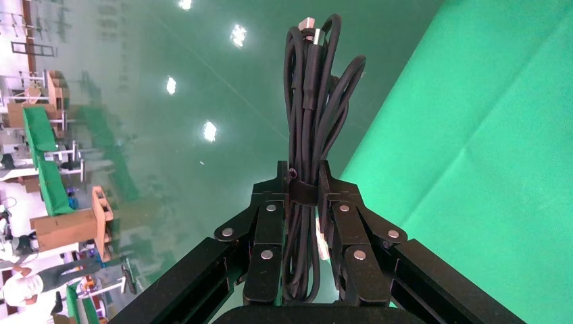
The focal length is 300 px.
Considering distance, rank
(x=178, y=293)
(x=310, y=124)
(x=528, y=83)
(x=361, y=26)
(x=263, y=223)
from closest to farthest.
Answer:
1. (x=178, y=293)
2. (x=263, y=223)
3. (x=310, y=124)
4. (x=528, y=83)
5. (x=361, y=26)

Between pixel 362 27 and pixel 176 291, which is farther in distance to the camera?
pixel 362 27

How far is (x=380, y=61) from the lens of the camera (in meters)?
0.395

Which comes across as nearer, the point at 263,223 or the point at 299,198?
the point at 263,223

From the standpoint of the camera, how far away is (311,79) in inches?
5.73

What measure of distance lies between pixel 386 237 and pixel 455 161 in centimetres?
29.1

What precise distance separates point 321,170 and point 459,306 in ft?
0.293

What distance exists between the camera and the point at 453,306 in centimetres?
8.0

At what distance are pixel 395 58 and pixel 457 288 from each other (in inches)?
14.08

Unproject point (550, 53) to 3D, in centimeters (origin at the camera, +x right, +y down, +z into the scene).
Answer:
(25.6, -10.9, 28.3)

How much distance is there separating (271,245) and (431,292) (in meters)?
0.051

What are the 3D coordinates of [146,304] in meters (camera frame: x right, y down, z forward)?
(-0.037, 0.037, 0.077)

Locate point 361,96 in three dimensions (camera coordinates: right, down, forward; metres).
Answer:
(0.107, -0.098, 0.419)

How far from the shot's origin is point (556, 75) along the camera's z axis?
0.927 feet

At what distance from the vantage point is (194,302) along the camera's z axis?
88 mm

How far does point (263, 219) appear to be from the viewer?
0.376 ft

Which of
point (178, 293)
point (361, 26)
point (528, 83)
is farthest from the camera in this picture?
point (361, 26)

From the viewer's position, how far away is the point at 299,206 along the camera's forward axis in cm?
16.1

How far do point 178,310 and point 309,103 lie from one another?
0.351 feet

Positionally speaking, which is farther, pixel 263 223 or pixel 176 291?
pixel 263 223

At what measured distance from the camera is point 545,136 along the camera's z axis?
0.291 metres

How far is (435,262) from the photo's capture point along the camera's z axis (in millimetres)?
94

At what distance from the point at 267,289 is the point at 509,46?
0.360 metres
